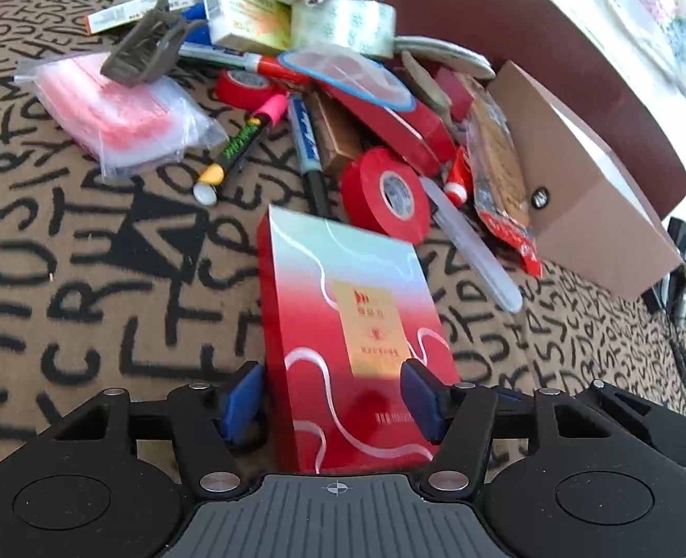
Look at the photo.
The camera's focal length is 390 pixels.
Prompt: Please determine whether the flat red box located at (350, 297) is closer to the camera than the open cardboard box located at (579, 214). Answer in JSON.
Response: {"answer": true}

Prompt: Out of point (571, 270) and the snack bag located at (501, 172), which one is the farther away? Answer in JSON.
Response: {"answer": "point (571, 270)"}

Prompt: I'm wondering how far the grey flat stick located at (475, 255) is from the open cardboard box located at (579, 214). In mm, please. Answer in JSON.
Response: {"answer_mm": 142}

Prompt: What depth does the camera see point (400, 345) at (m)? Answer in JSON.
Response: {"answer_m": 0.176}

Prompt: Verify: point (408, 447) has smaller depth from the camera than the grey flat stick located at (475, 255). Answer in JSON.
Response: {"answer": true}

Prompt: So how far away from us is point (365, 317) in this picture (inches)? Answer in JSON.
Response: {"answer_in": 6.8}

